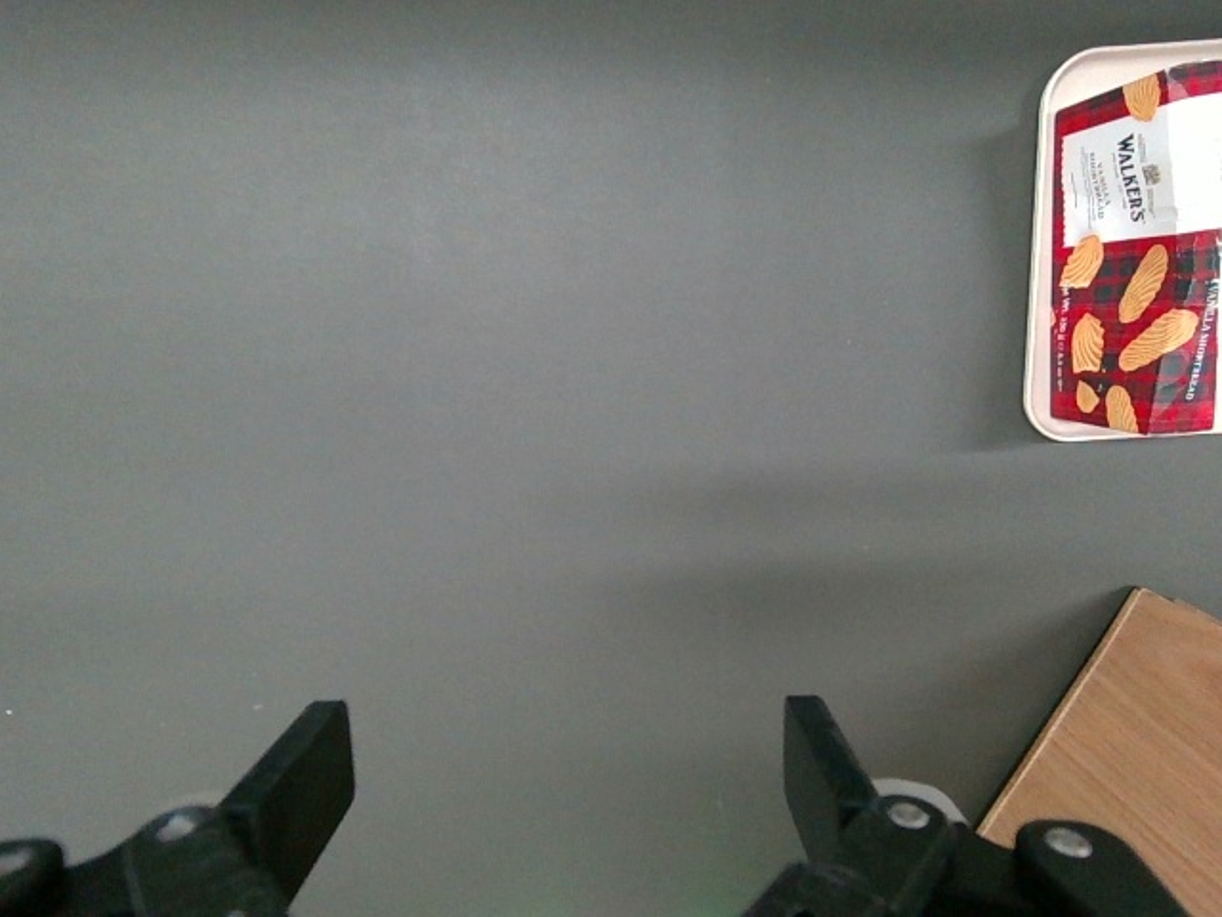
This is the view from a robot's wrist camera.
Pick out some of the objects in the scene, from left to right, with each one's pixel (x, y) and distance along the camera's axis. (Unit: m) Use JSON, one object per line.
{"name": "white tray", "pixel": [1089, 73], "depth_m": 0.501}
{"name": "red cookie package", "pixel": [1135, 266], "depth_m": 0.460}

